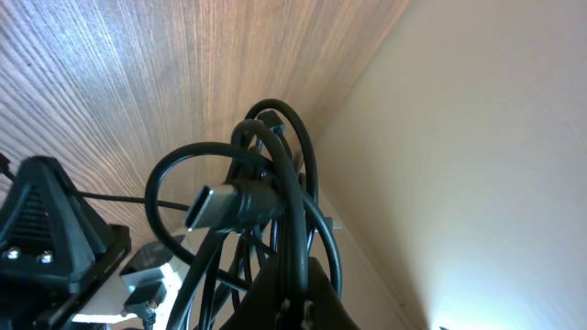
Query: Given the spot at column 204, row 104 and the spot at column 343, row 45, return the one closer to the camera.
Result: spot at column 204, row 104
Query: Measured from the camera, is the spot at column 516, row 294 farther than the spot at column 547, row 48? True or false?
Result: true
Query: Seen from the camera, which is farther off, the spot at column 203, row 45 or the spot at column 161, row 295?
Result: spot at column 203, row 45
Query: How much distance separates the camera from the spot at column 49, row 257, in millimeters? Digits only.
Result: 194
